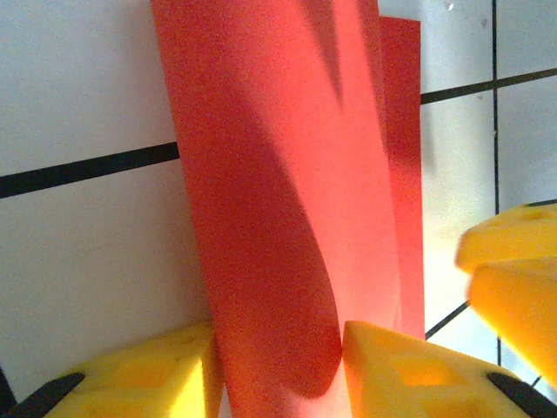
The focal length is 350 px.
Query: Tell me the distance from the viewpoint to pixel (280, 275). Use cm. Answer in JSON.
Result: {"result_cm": 8.4}
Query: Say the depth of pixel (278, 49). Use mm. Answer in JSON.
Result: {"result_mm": 77}
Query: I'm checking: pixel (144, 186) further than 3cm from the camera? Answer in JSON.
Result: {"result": true}
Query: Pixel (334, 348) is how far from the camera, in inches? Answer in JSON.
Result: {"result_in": 3.8}
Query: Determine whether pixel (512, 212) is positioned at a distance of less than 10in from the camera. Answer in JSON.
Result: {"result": true}
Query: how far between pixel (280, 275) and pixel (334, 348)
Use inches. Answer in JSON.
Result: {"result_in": 1.2}
